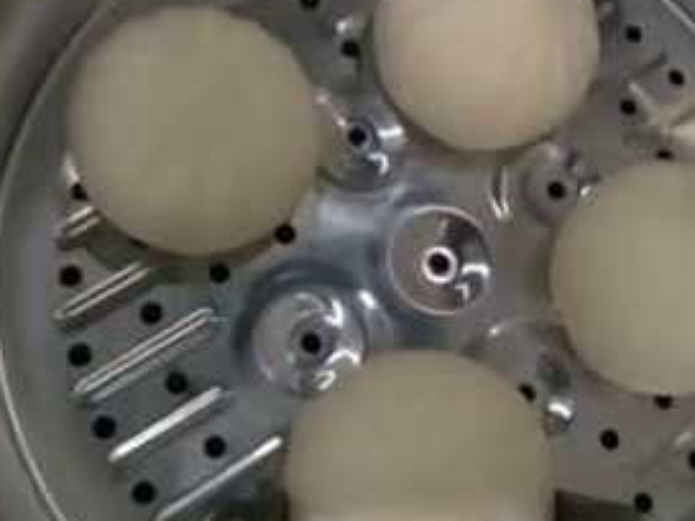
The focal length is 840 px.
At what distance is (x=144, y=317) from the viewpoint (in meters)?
0.262

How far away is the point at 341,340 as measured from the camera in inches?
10.30

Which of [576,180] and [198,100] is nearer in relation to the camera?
[198,100]

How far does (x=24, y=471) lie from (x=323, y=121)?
0.466 feet

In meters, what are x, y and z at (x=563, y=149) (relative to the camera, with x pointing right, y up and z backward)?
(0.074, 0.038, -0.286)

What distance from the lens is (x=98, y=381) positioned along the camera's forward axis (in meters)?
0.250

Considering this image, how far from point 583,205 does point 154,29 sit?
0.141m

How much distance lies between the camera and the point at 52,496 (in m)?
0.237

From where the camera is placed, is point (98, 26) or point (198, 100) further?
point (98, 26)

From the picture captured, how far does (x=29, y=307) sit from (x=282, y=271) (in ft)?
0.249

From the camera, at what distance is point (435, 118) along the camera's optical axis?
27.1 centimetres

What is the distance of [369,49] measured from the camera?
29.4cm

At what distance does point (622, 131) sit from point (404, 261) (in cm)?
9.1

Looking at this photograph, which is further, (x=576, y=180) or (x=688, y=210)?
(x=576, y=180)

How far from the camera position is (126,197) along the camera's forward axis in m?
0.242

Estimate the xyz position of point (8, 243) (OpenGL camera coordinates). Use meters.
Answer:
(-0.100, 0.005, -0.252)

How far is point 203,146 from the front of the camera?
9.32 inches

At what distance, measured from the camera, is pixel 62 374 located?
0.249 meters

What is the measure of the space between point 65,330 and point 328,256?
0.083 meters

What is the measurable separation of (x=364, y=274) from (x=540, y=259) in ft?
0.193

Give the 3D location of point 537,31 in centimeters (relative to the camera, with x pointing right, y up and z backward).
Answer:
(5.8, 6.9, -25.6)
